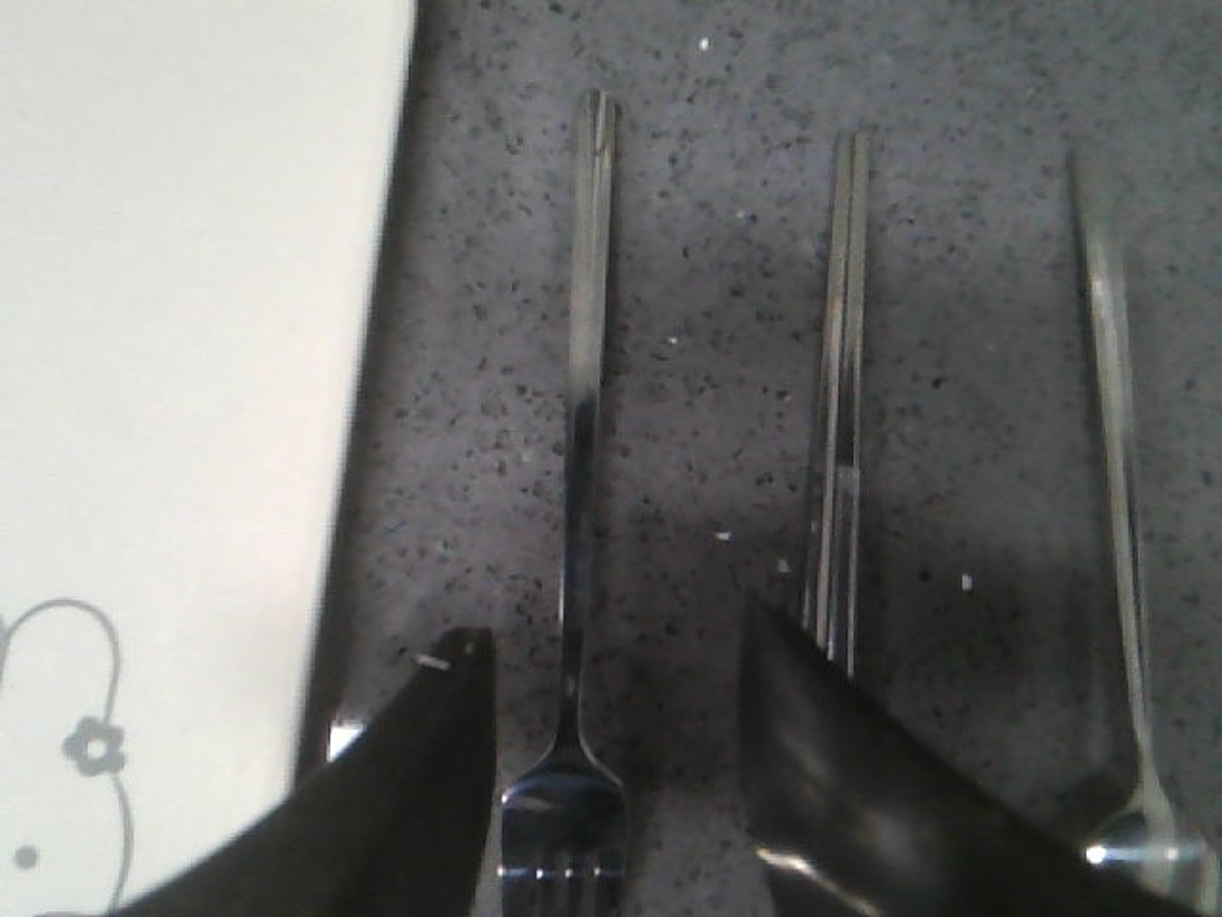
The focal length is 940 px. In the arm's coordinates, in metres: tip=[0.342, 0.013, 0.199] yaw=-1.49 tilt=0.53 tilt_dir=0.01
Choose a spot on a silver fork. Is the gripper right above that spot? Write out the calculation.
Silver fork: pixel (566, 807)
Spot straight below the gripper: (611, 654)
Gap right in the image ≈ -0.009 m
Gap up in the image ≈ -0.027 m
Image right, in the arm's axes = (cos(yaw), sin(yaw)) = (cos(-1.49), sin(-1.49)) = (0.081, -0.997)
Image up, in the arm's axes = (-sin(yaw), cos(yaw)) = (0.997, 0.081)
Move = gap right × image right + gap up × image up = -0.009 × (0.081, -0.997) + (-0.027) × (0.997, 0.081) = (-0.028, 0.007) m
New position = tip + move = (0.342, 0.013) + (-0.028, 0.007) = (0.314, 0.020) m
Distance to move = √((-0.028)² + 0.007²) = 0.029 m
Lined up (within 0.02 m)? 0.029 ≥ 0.02, so no
